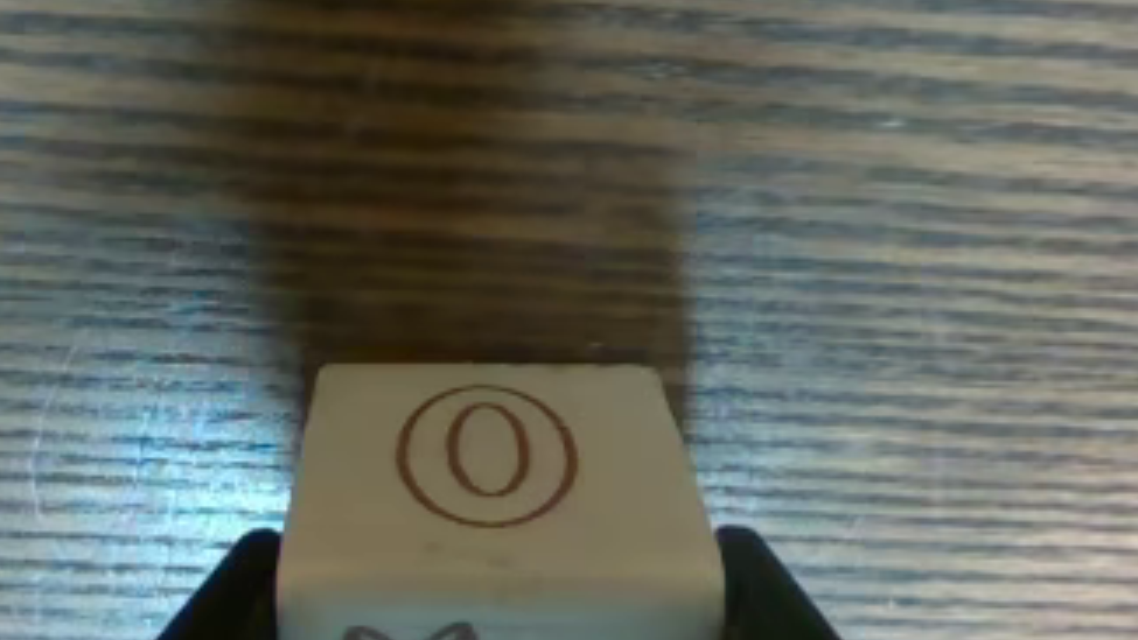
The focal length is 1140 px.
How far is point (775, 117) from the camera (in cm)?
9.5
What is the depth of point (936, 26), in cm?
9.3
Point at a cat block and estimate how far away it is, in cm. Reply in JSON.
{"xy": [498, 561], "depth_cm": 7.8}
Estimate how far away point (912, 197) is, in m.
0.098
